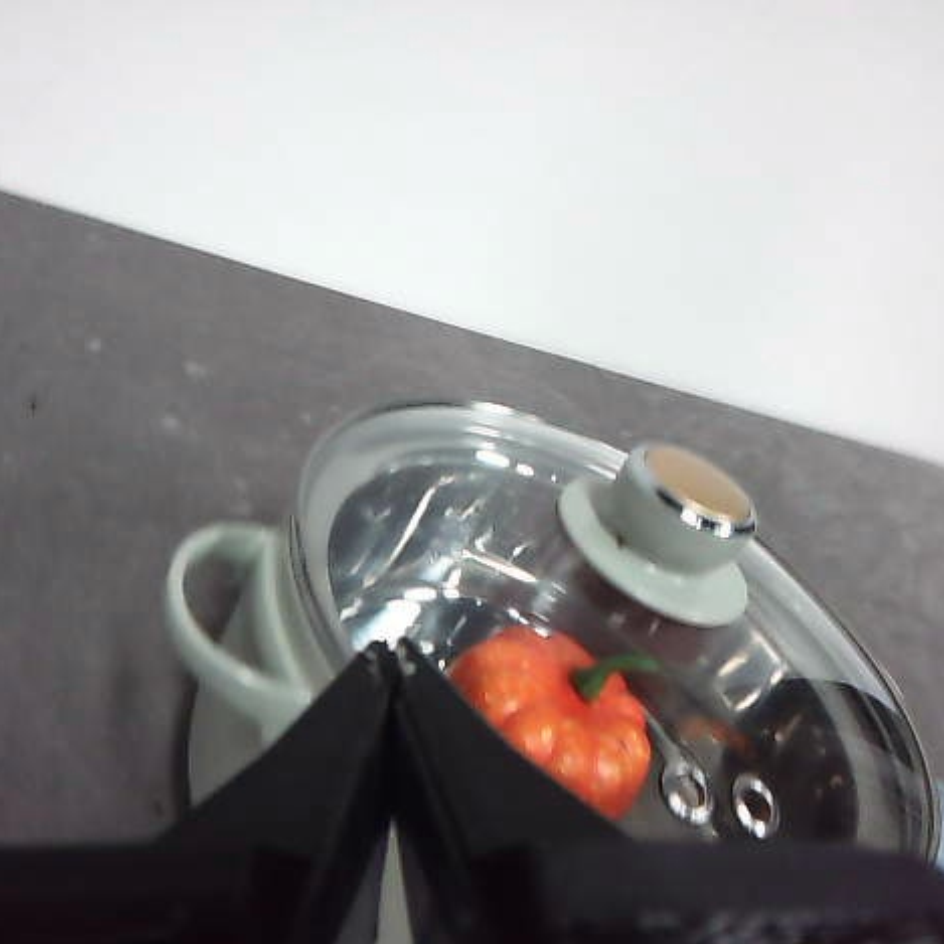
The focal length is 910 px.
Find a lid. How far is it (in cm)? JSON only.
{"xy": [451, 524], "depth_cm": 39.8}
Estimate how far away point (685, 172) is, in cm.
79.7
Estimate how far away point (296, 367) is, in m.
0.665
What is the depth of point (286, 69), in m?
0.685
